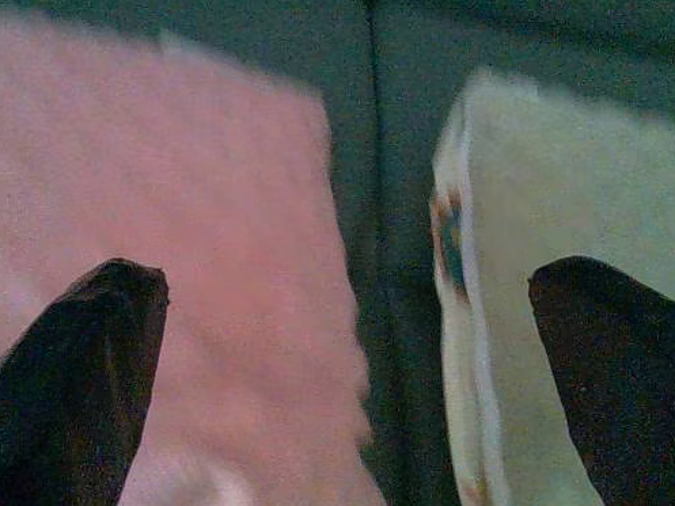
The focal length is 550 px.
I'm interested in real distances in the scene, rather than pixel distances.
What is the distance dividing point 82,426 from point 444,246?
0.657 feet

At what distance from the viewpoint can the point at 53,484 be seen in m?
0.061

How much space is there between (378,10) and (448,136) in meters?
0.212

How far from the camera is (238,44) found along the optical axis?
354 millimetres

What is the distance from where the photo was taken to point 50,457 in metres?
0.060

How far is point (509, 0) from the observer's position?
0.438 metres

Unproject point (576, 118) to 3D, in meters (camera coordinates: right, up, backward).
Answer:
(0.121, 0.068, -0.281)

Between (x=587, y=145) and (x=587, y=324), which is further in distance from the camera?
(x=587, y=145)

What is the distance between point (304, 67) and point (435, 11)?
152mm

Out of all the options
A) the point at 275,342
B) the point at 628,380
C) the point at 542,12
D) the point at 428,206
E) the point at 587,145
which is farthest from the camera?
the point at 542,12

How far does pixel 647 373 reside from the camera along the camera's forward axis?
73 millimetres

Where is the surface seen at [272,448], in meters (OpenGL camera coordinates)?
(-0.022, -0.065, -0.182)

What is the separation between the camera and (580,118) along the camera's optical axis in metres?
0.282

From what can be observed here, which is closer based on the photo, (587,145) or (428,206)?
(587,145)

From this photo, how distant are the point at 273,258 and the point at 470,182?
0.094 m

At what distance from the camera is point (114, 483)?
78mm

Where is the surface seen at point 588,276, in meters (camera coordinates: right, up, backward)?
(0.041, -0.004, -0.093)

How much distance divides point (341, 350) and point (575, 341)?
0.502 ft

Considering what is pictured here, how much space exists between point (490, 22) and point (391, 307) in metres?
0.296

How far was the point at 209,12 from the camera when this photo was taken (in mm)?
369

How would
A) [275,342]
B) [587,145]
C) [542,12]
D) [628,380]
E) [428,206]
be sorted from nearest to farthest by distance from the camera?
[628,380], [275,342], [587,145], [428,206], [542,12]

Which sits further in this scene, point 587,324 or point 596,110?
point 596,110

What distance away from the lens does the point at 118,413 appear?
7.8 cm
